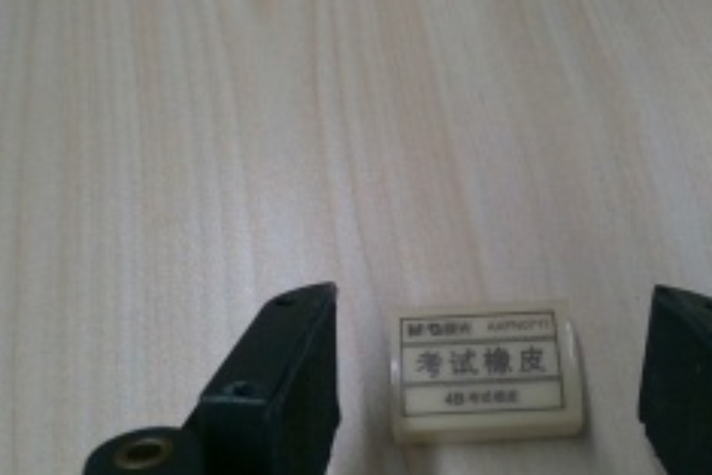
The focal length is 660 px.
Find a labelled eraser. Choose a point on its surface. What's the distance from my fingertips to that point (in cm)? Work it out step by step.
Where the fingertips would meet: pixel (478, 335), depth: about 11.2 cm
Labelled eraser: pixel (486, 382), depth: about 11.2 cm
Ahead = object depth - fingertip depth = 11.2 - 11.2 = 0.0 cm
Right of the fingertips: about 0.1 cm
Down from the fingertips: about 0.8 cm
Total distance = sqrt(ahead^2 + right^2 + down^2) = sqrt(0.0^2 + 0.1^2 + 0.8^2) = 0.8 cm
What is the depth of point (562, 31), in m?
0.153
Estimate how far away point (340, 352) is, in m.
0.128
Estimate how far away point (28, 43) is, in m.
0.160
